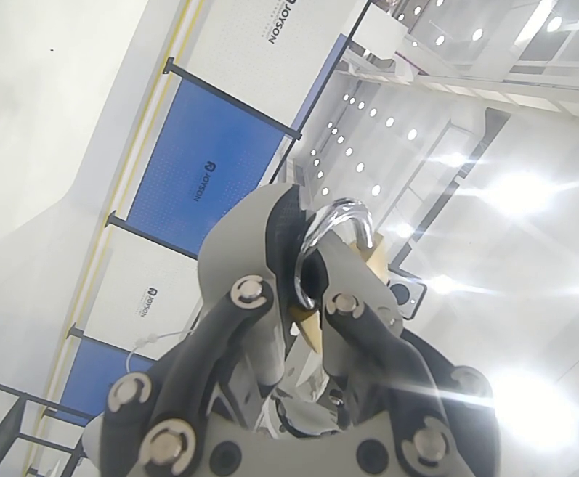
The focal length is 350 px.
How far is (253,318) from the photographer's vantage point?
8.8cm

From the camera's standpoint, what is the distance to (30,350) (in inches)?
114.04

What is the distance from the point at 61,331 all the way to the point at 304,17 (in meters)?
3.682

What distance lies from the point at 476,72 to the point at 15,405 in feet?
20.033

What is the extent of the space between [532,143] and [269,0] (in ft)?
13.272

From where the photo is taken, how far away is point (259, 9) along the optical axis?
252.9cm

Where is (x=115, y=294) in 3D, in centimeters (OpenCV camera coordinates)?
(-183.5, 58.7, 376.6)

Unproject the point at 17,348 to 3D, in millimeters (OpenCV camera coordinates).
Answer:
(-1983, 801, 2596)

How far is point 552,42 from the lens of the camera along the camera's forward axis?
4004 millimetres

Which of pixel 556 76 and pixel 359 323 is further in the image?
pixel 556 76

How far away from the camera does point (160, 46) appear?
2.546 meters

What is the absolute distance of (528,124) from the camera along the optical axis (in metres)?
4.532

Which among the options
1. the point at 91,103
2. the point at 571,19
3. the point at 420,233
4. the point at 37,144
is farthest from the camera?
the point at 420,233

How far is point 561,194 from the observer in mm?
4110

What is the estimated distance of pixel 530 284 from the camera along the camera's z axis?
421.4 centimetres

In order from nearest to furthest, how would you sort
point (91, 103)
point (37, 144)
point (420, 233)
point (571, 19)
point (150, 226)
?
point (37, 144) < point (91, 103) < point (150, 226) < point (571, 19) < point (420, 233)

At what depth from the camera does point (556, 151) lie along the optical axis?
13.850ft

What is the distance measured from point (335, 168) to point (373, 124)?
44.51 inches

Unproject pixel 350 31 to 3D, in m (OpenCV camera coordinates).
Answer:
(0.479, -1.637, 2.621)

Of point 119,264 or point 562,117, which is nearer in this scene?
point 119,264

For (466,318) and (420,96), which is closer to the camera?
(466,318)

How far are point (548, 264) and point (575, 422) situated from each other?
7.363ft

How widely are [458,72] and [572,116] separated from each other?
1818 mm
